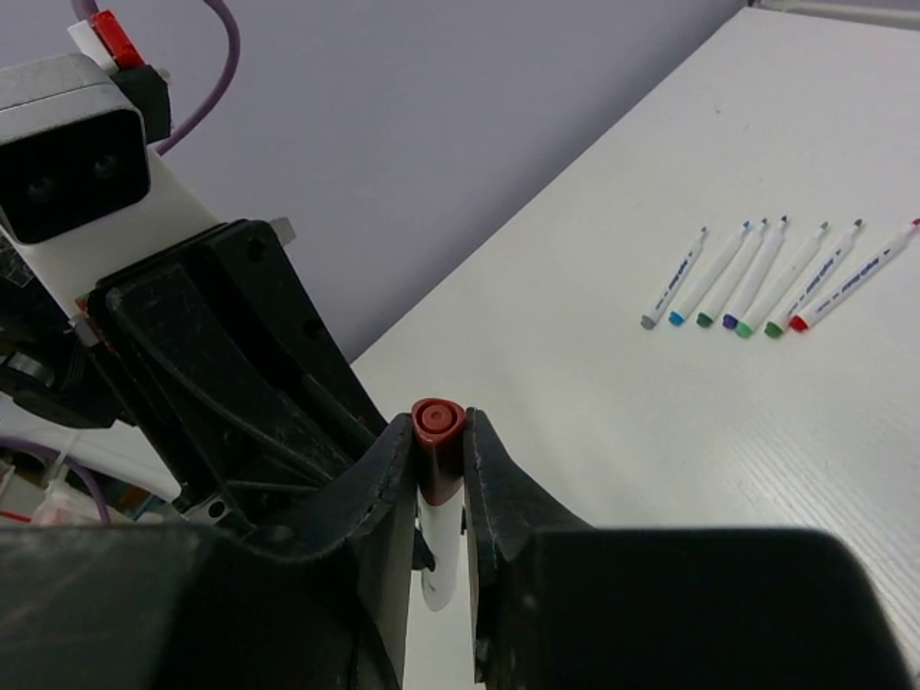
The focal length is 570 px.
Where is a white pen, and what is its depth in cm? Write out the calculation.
Location: (778, 324)
Edges: (770, 335), (863, 223)
Span in pixels = √((863 - 770)² + (335 - 223)²) = 146 px
Real span ≈ 11.3 cm
Distance from the camera = focal length × real span / span in pixels = 570 × 11.3 / 146 = 44.1 cm
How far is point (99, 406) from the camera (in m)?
0.29
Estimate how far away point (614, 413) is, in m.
0.48
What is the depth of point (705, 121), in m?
0.61
